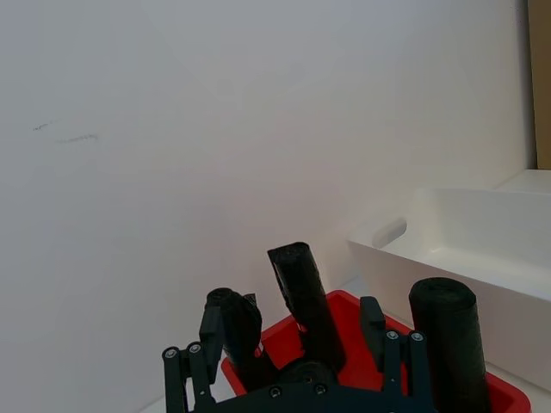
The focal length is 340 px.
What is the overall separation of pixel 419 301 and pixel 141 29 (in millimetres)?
407

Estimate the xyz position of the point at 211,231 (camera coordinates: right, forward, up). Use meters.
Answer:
(-0.090, 0.467, -0.042)

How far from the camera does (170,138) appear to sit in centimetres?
42.6

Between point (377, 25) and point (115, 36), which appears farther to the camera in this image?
point (377, 25)

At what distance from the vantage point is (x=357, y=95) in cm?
54.2

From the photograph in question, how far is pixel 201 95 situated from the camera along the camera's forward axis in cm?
43.5

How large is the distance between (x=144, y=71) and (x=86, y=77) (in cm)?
6.2

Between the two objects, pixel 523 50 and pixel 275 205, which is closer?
pixel 275 205

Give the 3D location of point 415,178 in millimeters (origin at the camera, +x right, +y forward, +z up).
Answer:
(256, 625, 43)

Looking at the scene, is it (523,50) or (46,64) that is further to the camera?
(523,50)

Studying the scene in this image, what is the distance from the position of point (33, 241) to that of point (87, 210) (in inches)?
2.50

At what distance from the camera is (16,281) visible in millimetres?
372

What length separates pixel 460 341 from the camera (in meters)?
0.235

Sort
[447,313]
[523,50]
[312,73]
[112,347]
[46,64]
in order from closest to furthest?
[447,313] → [46,64] → [112,347] → [312,73] → [523,50]

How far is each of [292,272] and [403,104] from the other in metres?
0.385

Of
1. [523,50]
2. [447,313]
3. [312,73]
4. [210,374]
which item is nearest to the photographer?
[210,374]

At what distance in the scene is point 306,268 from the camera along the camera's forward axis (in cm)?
37.1

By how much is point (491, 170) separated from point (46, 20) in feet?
2.601

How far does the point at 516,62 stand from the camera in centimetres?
69.8

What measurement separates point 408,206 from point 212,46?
0.385 m

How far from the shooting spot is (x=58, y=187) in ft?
1.242

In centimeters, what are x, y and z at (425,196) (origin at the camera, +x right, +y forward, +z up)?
(24.8, 56.3, 0.8)

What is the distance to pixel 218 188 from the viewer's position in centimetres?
46.3
